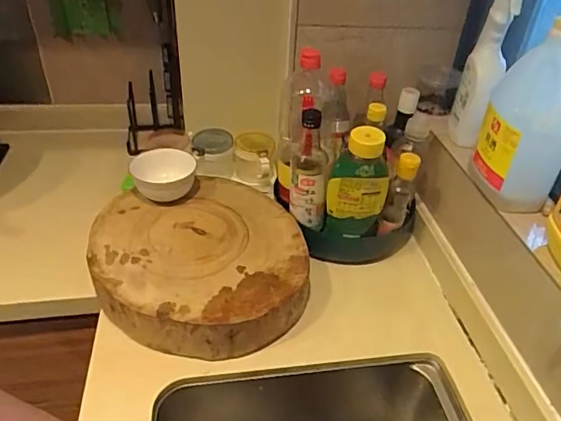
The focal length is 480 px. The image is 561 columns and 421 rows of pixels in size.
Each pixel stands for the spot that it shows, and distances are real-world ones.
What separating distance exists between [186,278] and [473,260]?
0.502 m

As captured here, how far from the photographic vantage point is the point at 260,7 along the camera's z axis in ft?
3.295

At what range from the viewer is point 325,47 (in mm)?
934

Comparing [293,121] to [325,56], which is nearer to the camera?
[293,121]

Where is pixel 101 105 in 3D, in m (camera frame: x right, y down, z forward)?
(-0.395, -0.232, 1.079)

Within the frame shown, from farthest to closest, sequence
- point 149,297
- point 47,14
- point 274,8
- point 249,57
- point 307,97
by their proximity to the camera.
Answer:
point 249,57, point 47,14, point 274,8, point 307,97, point 149,297

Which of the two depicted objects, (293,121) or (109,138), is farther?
(109,138)

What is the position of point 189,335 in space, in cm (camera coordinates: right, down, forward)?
(-12.3, 17.0, 65.2)

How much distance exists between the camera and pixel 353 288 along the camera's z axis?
82.7cm

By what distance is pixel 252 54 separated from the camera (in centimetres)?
121.4

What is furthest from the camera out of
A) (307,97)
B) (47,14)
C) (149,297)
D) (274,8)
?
(47,14)

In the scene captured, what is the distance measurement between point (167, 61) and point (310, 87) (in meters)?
0.408

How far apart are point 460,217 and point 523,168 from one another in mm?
205

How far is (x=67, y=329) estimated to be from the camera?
0.824 m

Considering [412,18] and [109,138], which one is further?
[109,138]

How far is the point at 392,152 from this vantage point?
0.855 m

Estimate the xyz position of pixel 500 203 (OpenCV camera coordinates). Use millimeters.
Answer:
(317, -11, 673)

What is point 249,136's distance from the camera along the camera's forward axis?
39.65 inches

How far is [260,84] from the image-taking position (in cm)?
131.0

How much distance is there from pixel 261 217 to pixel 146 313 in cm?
25.1

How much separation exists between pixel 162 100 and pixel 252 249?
527mm

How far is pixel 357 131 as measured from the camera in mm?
706

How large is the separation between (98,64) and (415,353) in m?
0.886
